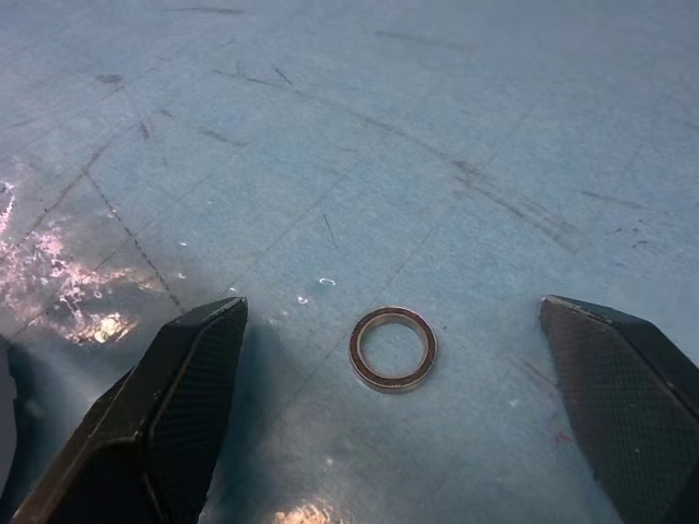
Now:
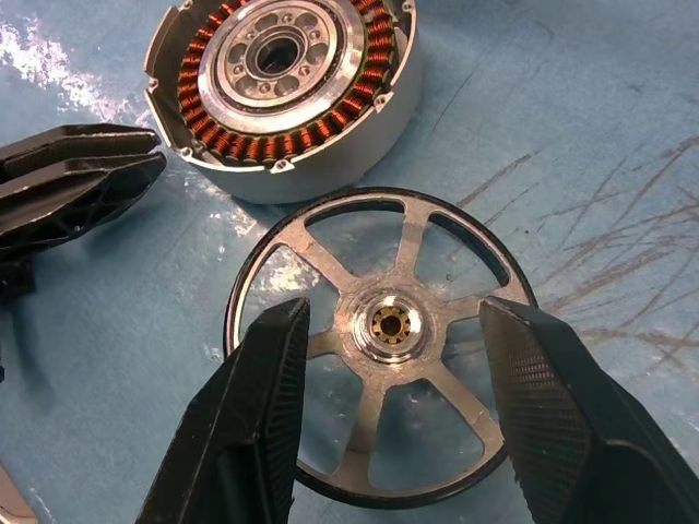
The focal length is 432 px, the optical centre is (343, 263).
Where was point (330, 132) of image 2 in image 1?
out of view
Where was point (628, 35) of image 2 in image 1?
[381, 445]
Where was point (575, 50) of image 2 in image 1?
[301, 462]
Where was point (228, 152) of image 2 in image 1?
out of view
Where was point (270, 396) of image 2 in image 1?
on the gripper
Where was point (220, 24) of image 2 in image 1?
out of view
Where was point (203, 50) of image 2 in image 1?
out of view
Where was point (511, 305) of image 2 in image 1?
on the gripper
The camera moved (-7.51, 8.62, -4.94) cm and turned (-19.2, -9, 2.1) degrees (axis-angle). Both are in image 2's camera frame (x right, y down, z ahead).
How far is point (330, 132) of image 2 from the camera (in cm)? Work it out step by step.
Match in image 1: out of view, so can't triangulate
Depth ≈ 13.7 cm
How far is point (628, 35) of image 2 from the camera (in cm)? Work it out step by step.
Match in image 1: (381, 445)
Lens distortion: small
Corrected for the turn = (381, 445) rotated by (19.2, 9, -2.1) degrees = (450, 290)
Parallax in y = 290 − 35 = 255 px
Pixels from centre = 290 − 263 = 27 px
Depth = (focal length × move down − pixels from centre × move ahead) / parallax = (432 × 8.62 − 27 × (-4.94)) / 255 = (3723.84 − (-133.38)) / 255 = 3857.22 / 255 = 15.1 cm
